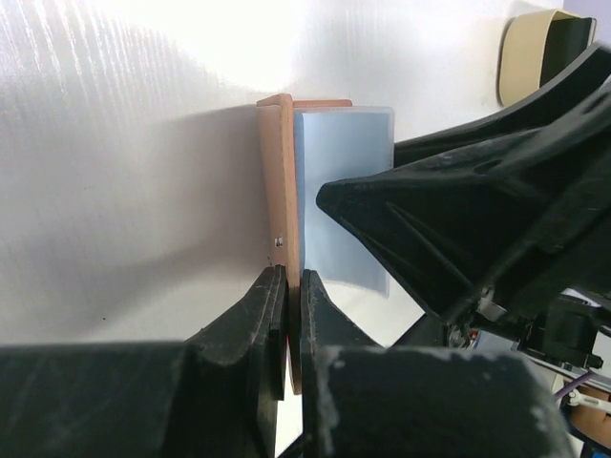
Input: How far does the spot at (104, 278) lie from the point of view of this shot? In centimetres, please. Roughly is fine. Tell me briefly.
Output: From where the picture was taken, the spot at (104, 278) is about 15 cm away.
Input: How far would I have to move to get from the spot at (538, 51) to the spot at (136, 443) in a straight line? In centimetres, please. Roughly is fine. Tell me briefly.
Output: The distance from the spot at (538, 51) to the spot at (136, 443) is 47 cm.
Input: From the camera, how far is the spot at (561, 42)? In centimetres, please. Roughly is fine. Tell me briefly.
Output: The spot at (561, 42) has a depth from the camera of 44 cm.
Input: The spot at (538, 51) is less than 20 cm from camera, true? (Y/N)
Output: N
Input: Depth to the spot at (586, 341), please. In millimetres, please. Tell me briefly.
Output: Along the camera's viewing axis, the spot at (586, 341) is 392 mm out.
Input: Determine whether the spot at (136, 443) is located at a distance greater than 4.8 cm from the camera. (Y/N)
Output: N
